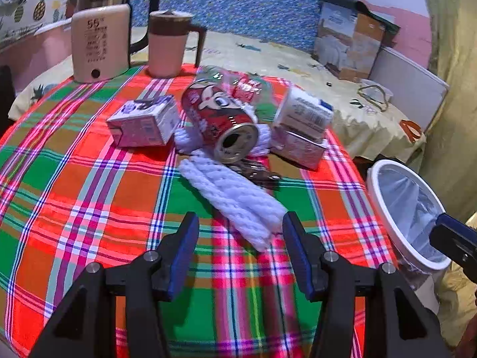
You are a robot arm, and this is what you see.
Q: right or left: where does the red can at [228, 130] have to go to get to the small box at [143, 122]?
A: Left
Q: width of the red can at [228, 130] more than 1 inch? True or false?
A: True
